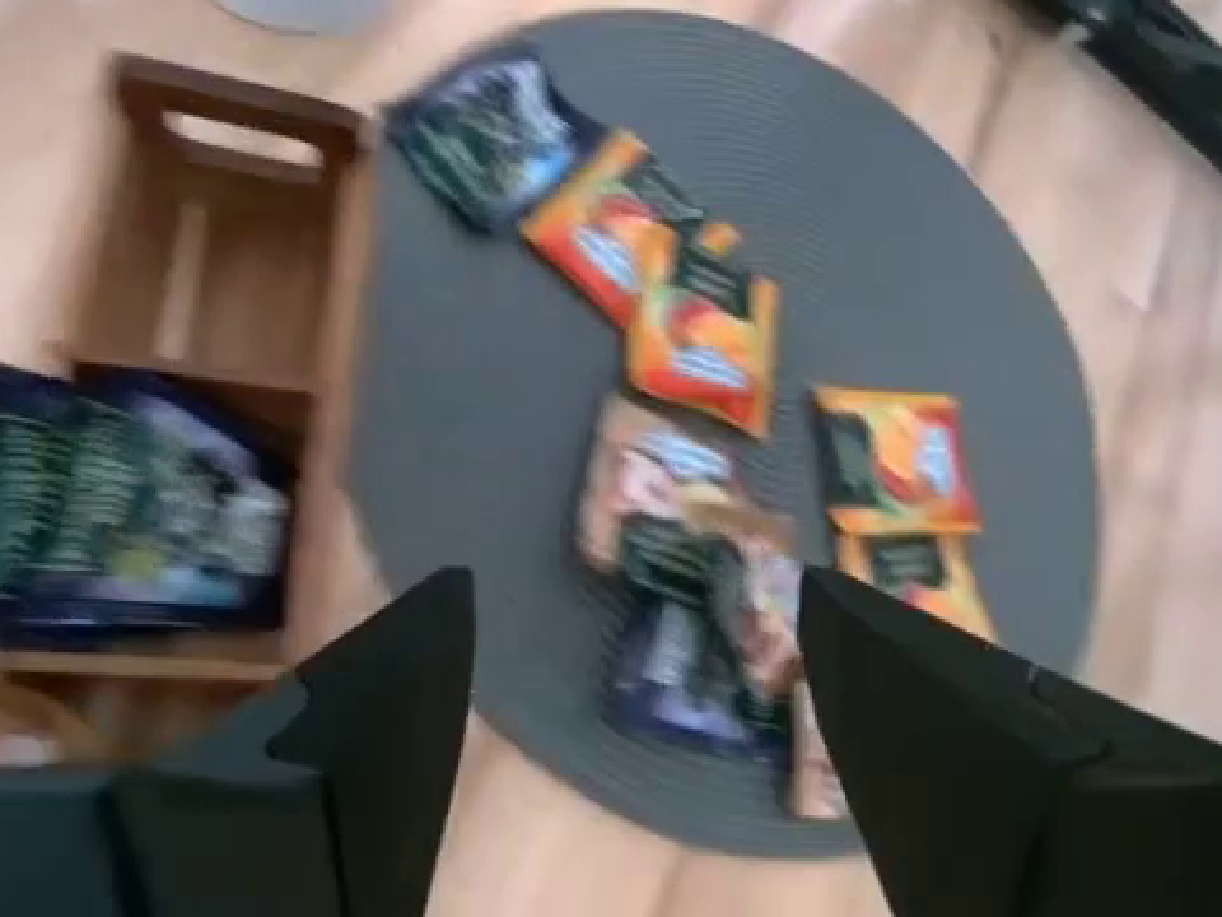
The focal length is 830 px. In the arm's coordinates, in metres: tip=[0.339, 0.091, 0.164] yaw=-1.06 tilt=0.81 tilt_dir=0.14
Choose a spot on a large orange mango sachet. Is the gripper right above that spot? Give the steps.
Large orange mango sachet: pixel (703, 317)
Going straight down, the gripper lands at: (409, 723)
Offset right in the picture ≈ 0.105 m
Offset up in the picture ≈ 0.160 m
Picture right, in the arm's axes = (cos(yaw), sin(yaw)) = (cos(-1.06), sin(-1.06)) = (0.489, -0.872)
Picture up, in the arm's axes = (-sin(yaw), cos(yaw)) = (0.872, 0.489)
Move = offset right * picture right + offset up * picture up = 0.105 * (0.489, -0.872) + 0.160 * (0.872, 0.489) = (0.191, -0.013) m
Goal = tip + move = (0.339, 0.091) + (0.191, -0.013) = (0.530, 0.078) m
Distance to move = sqrt(0.191^2 + (-0.013)^2) = 0.191 m
Lined up (within 0.02 m)? 0.191 >= 0.02, so no
